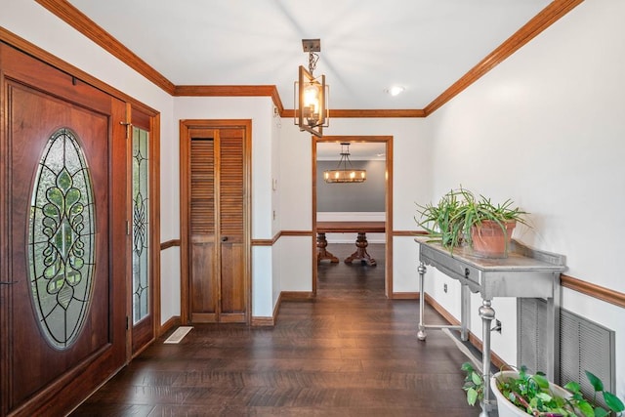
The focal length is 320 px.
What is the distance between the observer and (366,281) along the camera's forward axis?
506 cm

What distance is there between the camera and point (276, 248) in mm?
3826

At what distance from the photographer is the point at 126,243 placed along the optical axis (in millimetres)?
2562

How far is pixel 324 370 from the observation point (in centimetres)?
245

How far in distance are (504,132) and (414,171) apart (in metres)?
1.77

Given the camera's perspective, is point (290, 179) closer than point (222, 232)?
No

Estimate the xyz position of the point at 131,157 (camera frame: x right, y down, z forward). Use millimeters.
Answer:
(-1478, -414, 2625)

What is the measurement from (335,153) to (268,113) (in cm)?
494

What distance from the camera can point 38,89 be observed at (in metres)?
1.77

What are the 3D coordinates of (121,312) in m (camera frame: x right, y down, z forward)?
(-1.48, 0.81, 2.50)

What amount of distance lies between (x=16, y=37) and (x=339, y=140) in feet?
10.3

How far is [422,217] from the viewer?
413 cm

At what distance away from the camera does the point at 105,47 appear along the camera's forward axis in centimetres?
230

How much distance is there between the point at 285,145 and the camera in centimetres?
420

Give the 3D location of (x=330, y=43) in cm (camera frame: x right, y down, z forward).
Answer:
(13, -121, 236)

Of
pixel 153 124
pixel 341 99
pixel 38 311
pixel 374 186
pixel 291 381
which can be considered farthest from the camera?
pixel 374 186

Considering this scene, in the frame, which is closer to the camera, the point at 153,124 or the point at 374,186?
the point at 153,124

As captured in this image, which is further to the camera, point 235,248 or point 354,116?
point 354,116

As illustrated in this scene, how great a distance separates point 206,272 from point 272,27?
7.97ft

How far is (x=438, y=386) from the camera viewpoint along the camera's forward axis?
7.36 feet

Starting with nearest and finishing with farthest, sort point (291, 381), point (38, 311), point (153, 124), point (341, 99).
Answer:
point (38, 311), point (291, 381), point (153, 124), point (341, 99)

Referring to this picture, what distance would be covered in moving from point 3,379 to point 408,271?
384cm

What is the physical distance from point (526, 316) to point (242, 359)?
6.95ft
